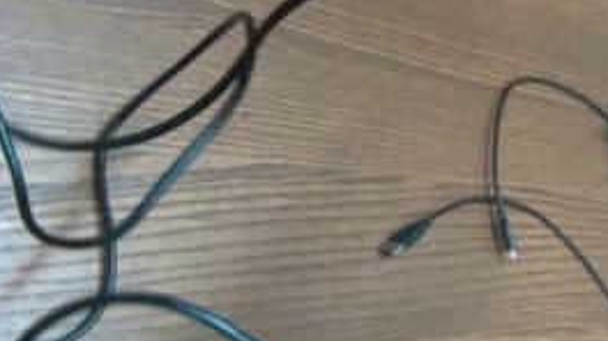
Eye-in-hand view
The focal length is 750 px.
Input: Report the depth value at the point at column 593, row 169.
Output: 68.2 cm.
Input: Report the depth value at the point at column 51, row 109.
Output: 41.5 cm.
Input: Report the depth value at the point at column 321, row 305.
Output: 47.6 cm.
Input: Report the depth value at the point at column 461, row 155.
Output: 58.6 cm.
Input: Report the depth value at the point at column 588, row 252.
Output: 64.6 cm.
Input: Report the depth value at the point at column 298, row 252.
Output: 47.7 cm.
